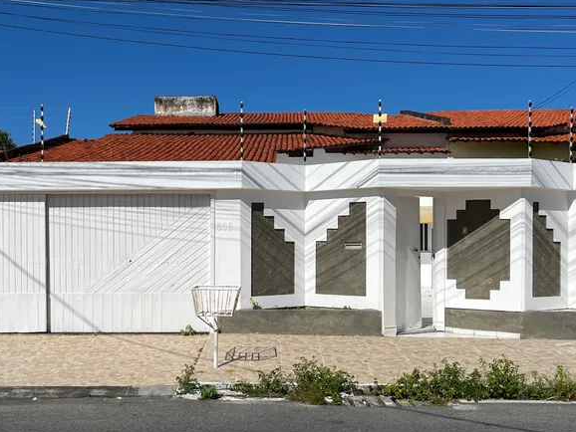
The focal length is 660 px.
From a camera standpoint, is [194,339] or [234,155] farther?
[234,155]

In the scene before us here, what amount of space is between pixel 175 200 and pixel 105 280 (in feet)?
5.93

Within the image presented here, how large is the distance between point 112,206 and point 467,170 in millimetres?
5928

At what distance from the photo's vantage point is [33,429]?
5845 millimetres

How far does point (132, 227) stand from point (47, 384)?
4058 mm

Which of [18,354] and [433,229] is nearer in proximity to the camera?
[18,354]

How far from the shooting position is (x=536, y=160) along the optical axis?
1106 cm

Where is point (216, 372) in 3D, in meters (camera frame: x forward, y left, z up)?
(8.13, 0.89, -1.96)

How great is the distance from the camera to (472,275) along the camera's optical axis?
11.4 m

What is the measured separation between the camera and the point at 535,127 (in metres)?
17.7

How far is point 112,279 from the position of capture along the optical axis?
36.3 ft

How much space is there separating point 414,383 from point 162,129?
1428 cm

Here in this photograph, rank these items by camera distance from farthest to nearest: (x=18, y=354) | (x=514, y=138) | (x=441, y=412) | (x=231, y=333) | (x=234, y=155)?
(x=514, y=138), (x=234, y=155), (x=231, y=333), (x=18, y=354), (x=441, y=412)

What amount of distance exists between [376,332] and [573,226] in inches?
156

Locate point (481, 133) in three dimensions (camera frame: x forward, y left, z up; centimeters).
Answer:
(1831, -521, 220)

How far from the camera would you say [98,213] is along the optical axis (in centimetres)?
1111

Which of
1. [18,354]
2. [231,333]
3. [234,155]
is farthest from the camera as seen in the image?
[234,155]

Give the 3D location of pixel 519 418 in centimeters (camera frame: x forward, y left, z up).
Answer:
(651, -226, -199)

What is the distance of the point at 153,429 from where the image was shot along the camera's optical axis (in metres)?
5.90

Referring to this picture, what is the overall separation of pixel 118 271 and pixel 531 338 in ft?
22.6

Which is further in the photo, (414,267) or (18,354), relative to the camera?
(414,267)

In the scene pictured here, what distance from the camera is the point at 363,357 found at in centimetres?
915

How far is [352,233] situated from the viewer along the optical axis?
11.3 metres
